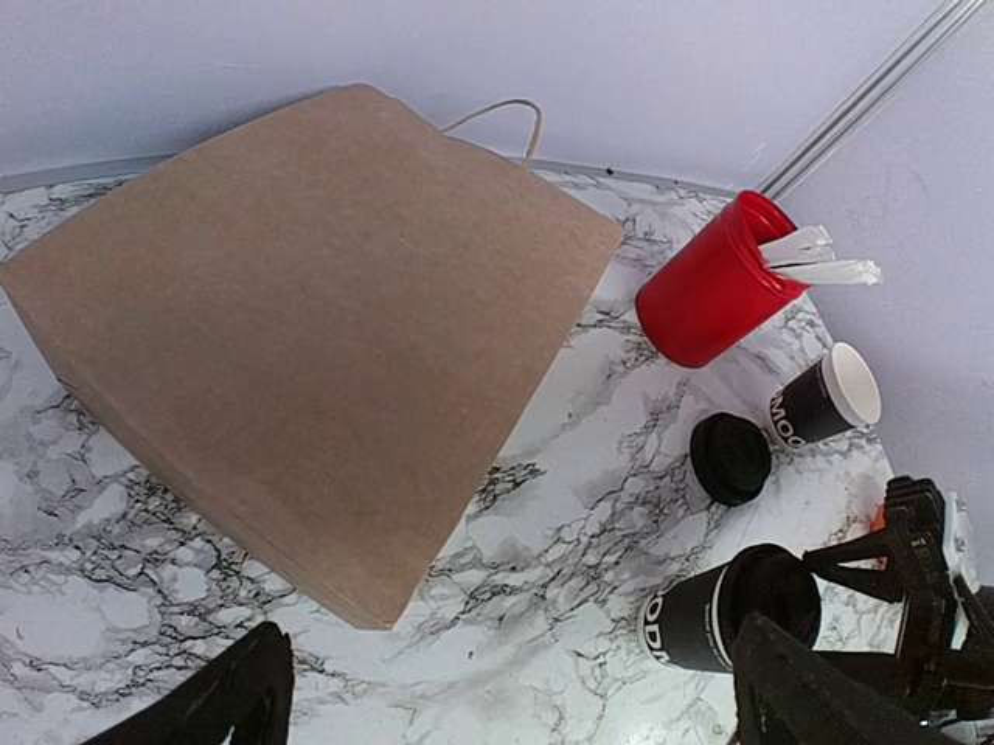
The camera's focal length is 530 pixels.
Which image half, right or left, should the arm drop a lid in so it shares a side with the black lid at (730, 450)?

right

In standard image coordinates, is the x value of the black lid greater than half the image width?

yes

